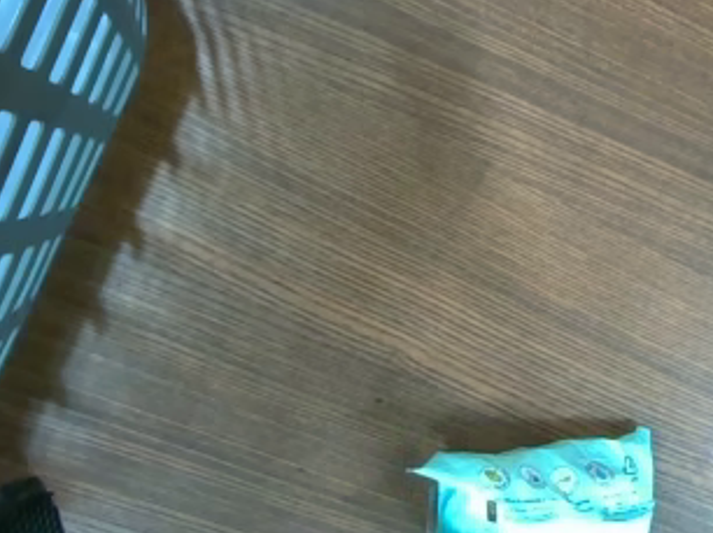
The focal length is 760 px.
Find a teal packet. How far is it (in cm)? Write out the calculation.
Pixel: (539, 513)
Opposite edges: (428, 521), (650, 516)
Size in pixels = sqrt((650 - 428)**2 + (521 - 516)**2) = 222 px
Physical size ~ 9.8 cm
Depth = focal length * physical size / size in pixels = 760 * 9.8 / 222 = 33.5 cm
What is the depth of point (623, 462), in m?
0.339
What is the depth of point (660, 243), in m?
0.359
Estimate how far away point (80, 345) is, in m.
0.320
